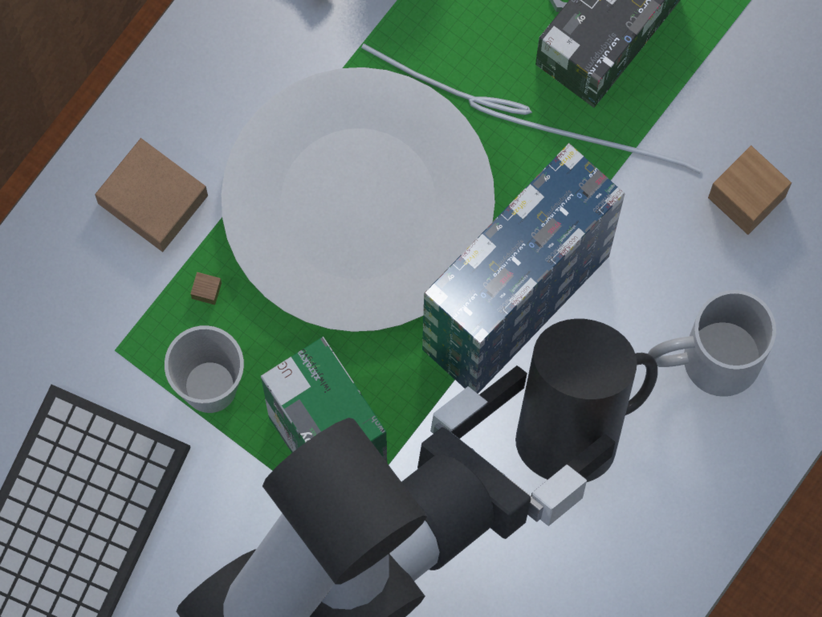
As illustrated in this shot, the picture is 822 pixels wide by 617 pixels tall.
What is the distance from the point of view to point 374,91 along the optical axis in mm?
2831

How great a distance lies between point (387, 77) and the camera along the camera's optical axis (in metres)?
2.829

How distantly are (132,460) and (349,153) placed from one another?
1.074ft

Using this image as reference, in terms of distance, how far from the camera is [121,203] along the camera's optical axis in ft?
9.152

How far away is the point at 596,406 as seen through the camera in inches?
103.80

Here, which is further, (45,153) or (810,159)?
(45,153)

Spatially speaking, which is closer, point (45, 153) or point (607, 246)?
point (607, 246)

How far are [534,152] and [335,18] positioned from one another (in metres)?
0.212

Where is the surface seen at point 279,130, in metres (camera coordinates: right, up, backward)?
(-0.113, 0.154, -2.825)

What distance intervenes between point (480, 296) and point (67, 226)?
42.3cm

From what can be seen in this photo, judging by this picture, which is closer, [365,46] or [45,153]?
[365,46]

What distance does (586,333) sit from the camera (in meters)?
2.672

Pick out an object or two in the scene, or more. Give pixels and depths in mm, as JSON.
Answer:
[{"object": "plate", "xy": [355, 197], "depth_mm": 2820}, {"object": "cup", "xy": [205, 367], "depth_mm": 2785}]

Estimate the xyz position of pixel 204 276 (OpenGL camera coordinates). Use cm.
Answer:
(-17.6, 2.7, -278.9)

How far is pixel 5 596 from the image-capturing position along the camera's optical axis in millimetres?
2729

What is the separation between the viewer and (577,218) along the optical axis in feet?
8.556

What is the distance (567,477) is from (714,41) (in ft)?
1.498

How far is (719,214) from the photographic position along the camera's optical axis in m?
2.823
